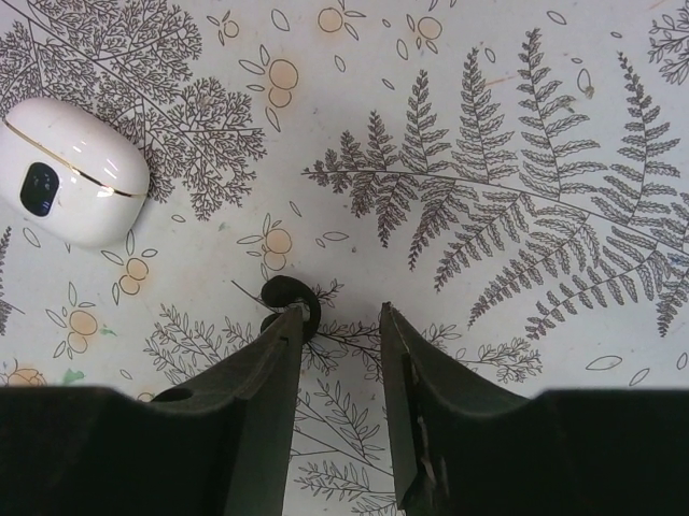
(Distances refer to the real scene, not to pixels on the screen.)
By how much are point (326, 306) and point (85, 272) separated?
4.02 inches

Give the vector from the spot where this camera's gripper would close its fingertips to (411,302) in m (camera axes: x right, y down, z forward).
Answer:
(0.026, -0.004, 0.010)

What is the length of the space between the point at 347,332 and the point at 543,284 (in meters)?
0.07

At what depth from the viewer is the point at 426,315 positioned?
15.9 cm

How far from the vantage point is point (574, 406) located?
0.110ft

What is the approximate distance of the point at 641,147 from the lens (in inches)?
5.48

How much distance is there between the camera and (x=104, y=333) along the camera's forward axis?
17.9 cm

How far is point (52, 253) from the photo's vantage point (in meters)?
0.17

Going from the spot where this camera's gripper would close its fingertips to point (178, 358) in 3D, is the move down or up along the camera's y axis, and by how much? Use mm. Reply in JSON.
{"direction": "down", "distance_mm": 21}

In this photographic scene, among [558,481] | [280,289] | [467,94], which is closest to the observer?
[558,481]

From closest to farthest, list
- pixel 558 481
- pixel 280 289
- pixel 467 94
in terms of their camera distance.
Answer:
pixel 558 481 → pixel 467 94 → pixel 280 289

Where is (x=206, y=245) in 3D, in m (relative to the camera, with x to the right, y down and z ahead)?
(-0.054, -0.007, 0.165)

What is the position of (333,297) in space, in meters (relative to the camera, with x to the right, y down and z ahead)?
(-0.004, 0.013, 0.163)

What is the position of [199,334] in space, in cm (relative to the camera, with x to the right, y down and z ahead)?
(-5.9, 3.0, 17.3)

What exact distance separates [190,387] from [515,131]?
12.8 cm

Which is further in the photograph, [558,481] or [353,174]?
[353,174]

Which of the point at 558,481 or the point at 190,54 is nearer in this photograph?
the point at 558,481

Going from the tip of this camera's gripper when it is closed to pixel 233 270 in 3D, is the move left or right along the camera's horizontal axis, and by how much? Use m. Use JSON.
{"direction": "left", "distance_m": 0.042}

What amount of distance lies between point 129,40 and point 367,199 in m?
0.11

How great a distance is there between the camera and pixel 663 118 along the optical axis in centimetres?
13.7

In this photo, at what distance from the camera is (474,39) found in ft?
0.46

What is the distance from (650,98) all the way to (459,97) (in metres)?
0.06

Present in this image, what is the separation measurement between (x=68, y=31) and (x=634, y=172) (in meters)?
0.21

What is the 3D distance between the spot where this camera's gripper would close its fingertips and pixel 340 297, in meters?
0.01

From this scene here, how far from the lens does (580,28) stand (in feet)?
0.44

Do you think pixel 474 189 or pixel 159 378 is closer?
pixel 474 189

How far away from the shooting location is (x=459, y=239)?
153 mm
